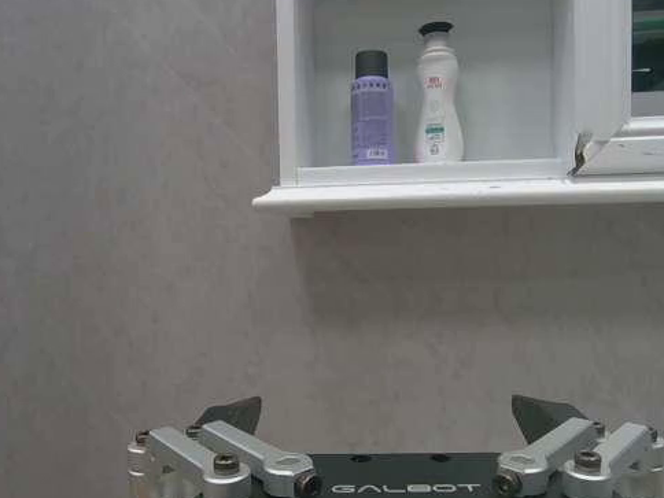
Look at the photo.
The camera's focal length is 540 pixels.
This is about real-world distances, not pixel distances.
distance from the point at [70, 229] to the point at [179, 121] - 0.191 meters
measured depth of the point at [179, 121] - 0.666 meters
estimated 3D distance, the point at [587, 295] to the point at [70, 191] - 0.624 meters
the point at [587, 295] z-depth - 0.579 meters
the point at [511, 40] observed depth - 0.615 meters
